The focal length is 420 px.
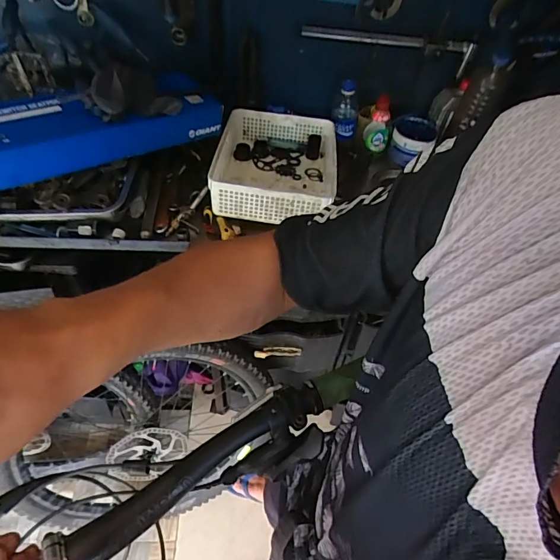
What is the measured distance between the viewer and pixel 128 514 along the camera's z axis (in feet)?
1.163

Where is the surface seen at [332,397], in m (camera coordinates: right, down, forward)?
(0.050, 0.112, 0.398)

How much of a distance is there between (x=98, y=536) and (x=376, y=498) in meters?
0.233

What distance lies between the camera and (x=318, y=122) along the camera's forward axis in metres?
0.996

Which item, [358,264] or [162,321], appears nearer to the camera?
[162,321]

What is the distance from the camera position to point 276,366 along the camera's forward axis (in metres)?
1.133

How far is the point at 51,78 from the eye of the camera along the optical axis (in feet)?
2.851

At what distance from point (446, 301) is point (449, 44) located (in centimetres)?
90.6

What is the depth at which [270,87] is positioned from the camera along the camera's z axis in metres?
1.028

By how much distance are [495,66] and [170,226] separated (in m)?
0.746

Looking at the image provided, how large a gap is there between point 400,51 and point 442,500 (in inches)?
36.69

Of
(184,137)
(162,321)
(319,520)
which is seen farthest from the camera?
(184,137)

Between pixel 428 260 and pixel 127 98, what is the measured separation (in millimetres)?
705

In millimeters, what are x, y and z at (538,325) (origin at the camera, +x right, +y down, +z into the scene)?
(120, 21, 194)

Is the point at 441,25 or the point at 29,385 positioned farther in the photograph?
the point at 441,25

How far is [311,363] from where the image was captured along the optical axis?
3.764 feet

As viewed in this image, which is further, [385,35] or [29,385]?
[385,35]

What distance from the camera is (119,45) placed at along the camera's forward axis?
2.930ft

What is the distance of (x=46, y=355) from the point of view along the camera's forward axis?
7.74 inches

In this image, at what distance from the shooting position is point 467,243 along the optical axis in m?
0.241

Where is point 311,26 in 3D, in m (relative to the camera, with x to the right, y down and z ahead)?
(0.069, -0.552, 0.912)

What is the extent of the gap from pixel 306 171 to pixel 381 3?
371 mm

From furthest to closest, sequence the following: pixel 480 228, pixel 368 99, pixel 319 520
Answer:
1. pixel 368 99
2. pixel 319 520
3. pixel 480 228
